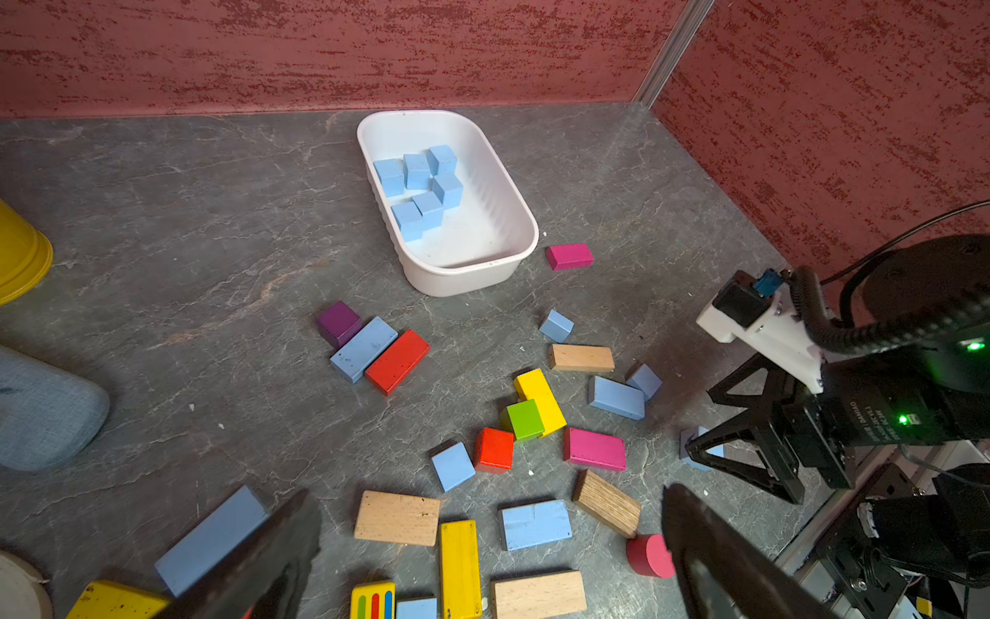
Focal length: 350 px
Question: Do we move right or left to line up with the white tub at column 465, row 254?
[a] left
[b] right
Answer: a

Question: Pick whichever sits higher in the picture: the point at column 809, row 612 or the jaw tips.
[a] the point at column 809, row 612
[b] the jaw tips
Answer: b

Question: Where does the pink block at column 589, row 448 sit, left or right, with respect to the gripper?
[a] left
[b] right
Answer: b

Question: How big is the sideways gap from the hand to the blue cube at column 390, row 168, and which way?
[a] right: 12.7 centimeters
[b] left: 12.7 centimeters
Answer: b

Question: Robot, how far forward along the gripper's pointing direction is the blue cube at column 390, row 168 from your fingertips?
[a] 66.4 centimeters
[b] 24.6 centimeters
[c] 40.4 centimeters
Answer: c

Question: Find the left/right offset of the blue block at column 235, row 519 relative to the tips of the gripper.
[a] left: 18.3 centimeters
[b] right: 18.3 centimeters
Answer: a

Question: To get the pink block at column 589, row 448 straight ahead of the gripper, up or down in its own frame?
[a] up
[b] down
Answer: b

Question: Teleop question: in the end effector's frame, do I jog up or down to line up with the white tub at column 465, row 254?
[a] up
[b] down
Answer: b

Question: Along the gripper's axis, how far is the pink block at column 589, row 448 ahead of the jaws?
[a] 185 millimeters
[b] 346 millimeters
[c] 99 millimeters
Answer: a

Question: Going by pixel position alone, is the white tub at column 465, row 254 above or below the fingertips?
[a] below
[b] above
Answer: b

